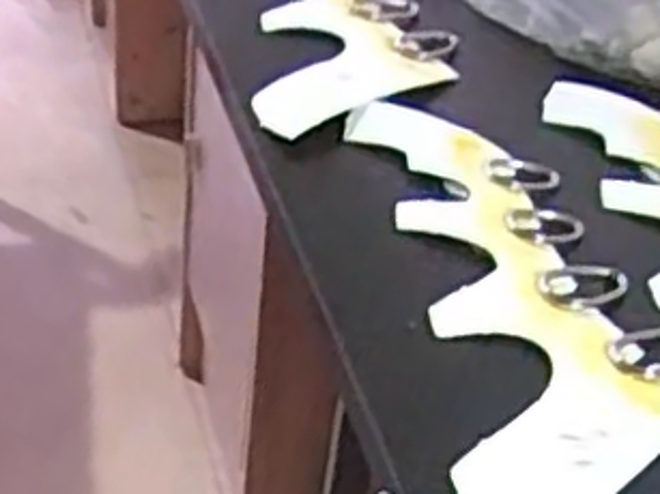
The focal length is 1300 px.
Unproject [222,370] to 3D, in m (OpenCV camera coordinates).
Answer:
(-0.118, 0.135, 1.423)

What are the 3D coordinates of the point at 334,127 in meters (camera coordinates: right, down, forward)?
(0.002, -0.046, 0.508)

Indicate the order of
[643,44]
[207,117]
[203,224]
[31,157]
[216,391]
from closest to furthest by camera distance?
[643,44], [207,117], [203,224], [216,391], [31,157]

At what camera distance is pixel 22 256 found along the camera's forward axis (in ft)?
5.222

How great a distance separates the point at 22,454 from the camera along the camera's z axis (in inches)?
55.39

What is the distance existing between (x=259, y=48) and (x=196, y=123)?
0.656 meters

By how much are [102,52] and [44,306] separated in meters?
0.504

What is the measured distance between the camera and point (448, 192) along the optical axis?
47.4cm

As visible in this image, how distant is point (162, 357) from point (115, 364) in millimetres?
54

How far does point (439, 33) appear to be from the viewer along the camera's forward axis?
0.566 m

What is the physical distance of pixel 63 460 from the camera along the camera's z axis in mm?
1389

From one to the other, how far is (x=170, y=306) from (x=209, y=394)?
0.417ft

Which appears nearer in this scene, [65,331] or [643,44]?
[643,44]

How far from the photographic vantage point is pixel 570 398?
39.0 cm

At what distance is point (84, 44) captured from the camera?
194.1 cm

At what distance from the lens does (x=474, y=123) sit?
52.1cm

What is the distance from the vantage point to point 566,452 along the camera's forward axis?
1.226 ft

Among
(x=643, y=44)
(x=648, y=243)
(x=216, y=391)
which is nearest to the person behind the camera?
(x=648, y=243)

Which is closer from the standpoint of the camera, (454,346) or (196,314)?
(454,346)

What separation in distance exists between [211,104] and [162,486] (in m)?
0.409

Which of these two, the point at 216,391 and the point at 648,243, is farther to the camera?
the point at 216,391

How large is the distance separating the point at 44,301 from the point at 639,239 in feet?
3.840

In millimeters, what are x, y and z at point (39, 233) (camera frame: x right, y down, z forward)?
(-358, -17, 1610)
